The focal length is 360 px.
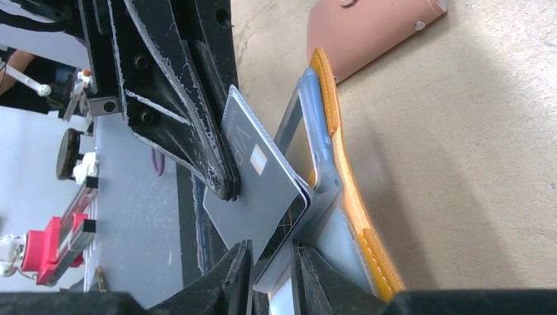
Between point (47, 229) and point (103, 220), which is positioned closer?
point (103, 220)

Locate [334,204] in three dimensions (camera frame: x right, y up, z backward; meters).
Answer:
(0.020, -0.017, -0.129)

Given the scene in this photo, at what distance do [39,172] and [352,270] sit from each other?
3269 millimetres

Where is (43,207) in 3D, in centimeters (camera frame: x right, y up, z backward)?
(-175.8, -37.3, -265.6)

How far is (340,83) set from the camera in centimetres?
29.5

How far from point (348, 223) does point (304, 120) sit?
50 mm

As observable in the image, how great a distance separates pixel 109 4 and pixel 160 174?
0.403 m

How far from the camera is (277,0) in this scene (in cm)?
39.5

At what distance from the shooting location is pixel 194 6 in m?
0.165

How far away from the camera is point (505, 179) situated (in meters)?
0.186

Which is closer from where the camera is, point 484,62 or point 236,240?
point 236,240

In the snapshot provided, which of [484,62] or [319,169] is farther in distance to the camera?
[484,62]

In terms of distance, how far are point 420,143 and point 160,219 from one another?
1.303ft

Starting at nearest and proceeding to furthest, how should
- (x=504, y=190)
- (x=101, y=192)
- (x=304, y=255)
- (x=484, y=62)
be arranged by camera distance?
1. (x=304, y=255)
2. (x=504, y=190)
3. (x=484, y=62)
4. (x=101, y=192)

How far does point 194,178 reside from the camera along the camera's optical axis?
452mm

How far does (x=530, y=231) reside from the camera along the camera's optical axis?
17.3cm

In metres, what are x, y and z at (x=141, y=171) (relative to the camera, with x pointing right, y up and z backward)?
(-0.236, -0.025, -0.619)

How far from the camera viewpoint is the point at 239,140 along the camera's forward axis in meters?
0.149

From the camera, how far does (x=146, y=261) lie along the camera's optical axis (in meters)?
0.526

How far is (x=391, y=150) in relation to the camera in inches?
9.60

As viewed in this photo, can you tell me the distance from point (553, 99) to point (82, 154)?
2577 millimetres

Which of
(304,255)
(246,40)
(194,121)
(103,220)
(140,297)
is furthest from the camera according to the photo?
(103,220)

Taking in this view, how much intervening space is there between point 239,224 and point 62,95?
73.52 inches
